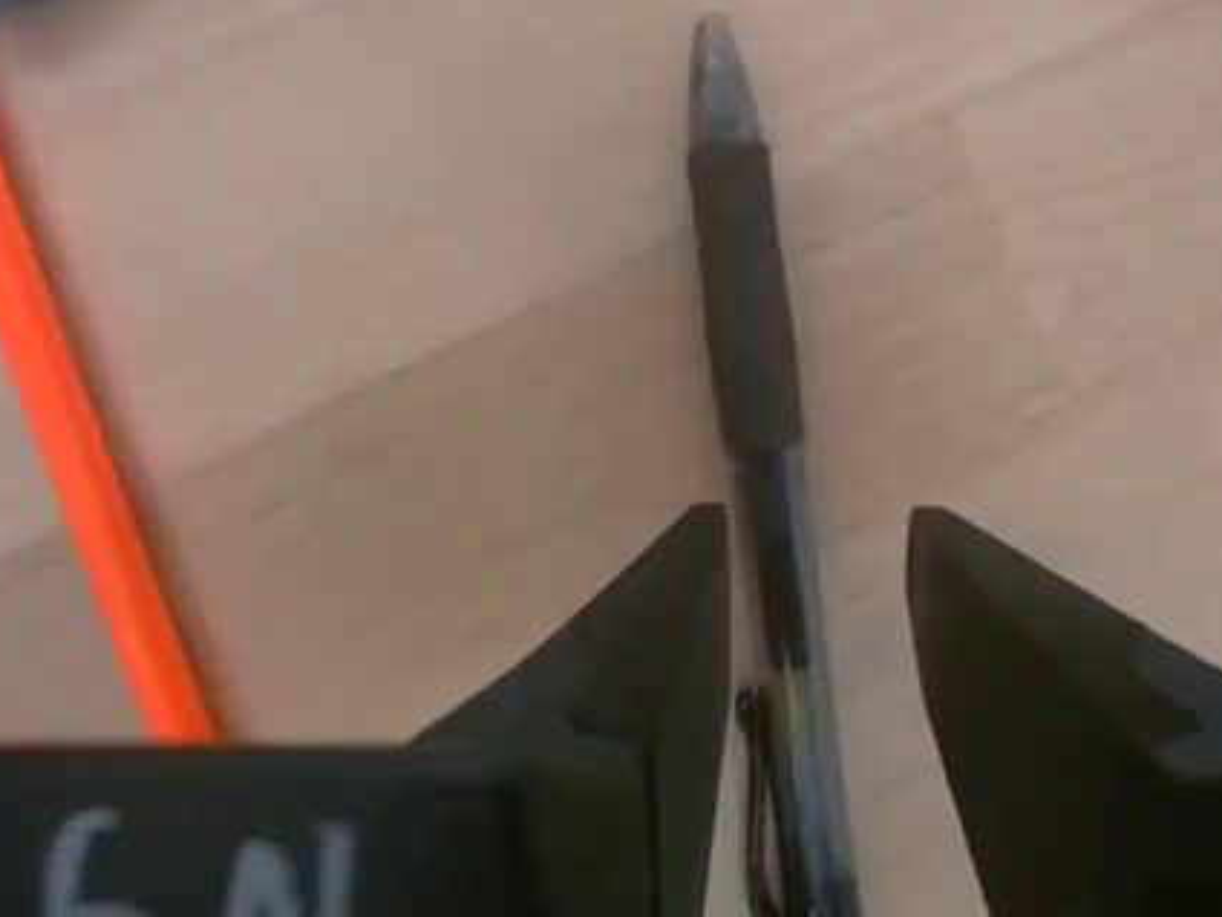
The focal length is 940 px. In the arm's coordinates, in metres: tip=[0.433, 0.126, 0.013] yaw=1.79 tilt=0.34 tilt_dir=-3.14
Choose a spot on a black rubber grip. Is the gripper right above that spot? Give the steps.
Black rubber grip: at (727, 168)
Going straight down, the gripper lands at: (786, 532)
Error right in the image: about -0.008 m
Error up in the image: about 0.047 m
Image right, in the arm's axes = (cos(yaw), sin(yaw)) = (cos(1.79), sin(1.79)) = (-0.217, 0.976)
Image up, in the arm's axes = (-sin(yaw), cos(yaw)) = (-0.976, -0.217)
Move = error right * image right + error up * image up = -0.008 * (-0.217, 0.976) + 0.047 * (-0.976, -0.217) = (-0.044, -0.018) m
Goal = tip + move = (0.433, 0.126) + (-0.044, -0.018) = (0.389, 0.108) m
Distance to move = sqrt((-0.044)^2 + (-0.018)^2) = 0.048 m
Lined up (within 0.02 m)? 0.048 >= 0.02, so no
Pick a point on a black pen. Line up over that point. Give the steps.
Black pen: at (785, 710)
Going straight down, the gripper lands at: (786, 532)
Error right in the image: about 0.001 m
Error up in the image: about -0.025 m
Image right, in the arm's axes = (cos(yaw), sin(yaw)) = (cos(1.79), sin(1.79)) = (-0.217, 0.976)
Image up, in the arm's axes = (-sin(yaw), cos(yaw)) = (-0.976, -0.217)
Move = error right * image right + error up * image up = 0.001 * (-0.217, 0.976) + (-0.025) * (-0.976, -0.217) = (0.024, 0.006) m
Goal = tip + move = (0.433, 0.126) + (0.024, 0.006) = (0.457, 0.132) m
Distance to move = sqrt(0.024^2 + 0.006^2) = 0.025 m
Lined up to begin with (within 0.02 m)? 0.025 >= 0.02, so no
